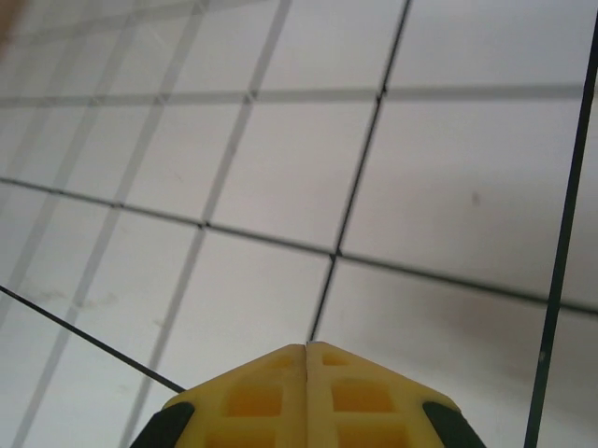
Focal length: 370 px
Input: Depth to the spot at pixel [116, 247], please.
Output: It's about 0.284 m away.
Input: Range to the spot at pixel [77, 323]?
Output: About 0.277 m from the camera.
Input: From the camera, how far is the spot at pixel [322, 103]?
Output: Depth: 0.237 m.
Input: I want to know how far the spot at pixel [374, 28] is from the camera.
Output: Close to 0.237 m.
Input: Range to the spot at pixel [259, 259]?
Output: 0.221 m or so.
